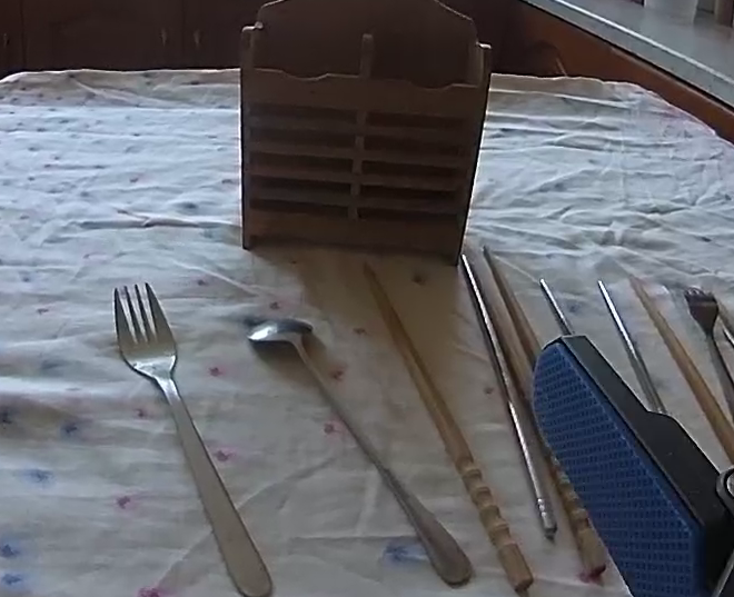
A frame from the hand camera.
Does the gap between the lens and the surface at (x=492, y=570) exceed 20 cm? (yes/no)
Yes.
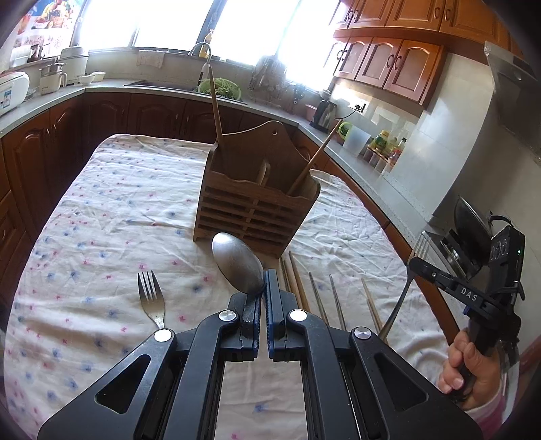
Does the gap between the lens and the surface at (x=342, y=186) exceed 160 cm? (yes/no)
No.
